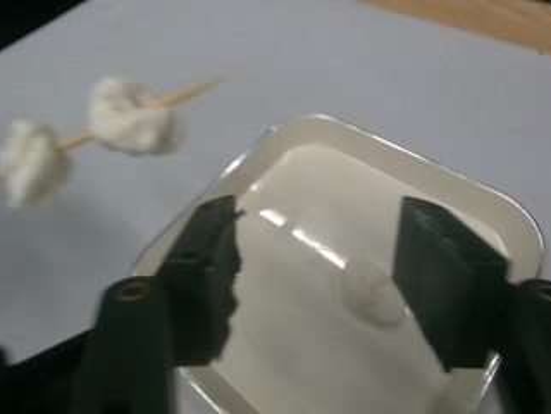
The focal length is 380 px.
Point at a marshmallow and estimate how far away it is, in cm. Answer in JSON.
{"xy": [136, 128], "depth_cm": 9.2}
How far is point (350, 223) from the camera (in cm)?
19.7
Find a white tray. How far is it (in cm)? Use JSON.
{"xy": [322, 180], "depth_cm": 21.5}
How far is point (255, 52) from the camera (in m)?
0.297
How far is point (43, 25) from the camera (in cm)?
38.1
